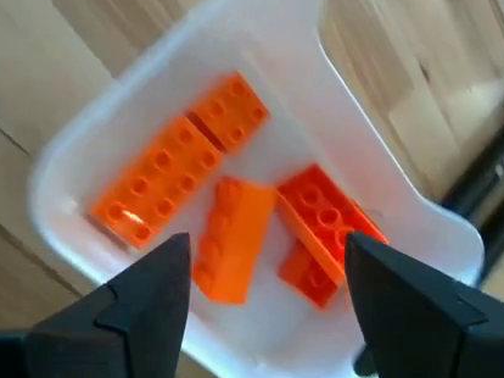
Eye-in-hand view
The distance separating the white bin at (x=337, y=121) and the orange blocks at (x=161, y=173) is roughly 5 in.
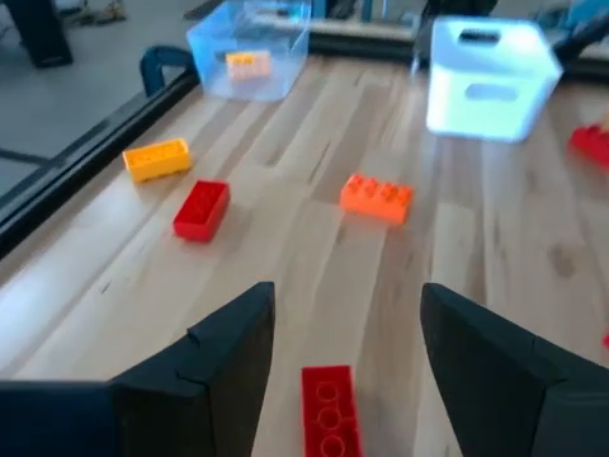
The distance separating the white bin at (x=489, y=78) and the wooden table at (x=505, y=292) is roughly 10 in.
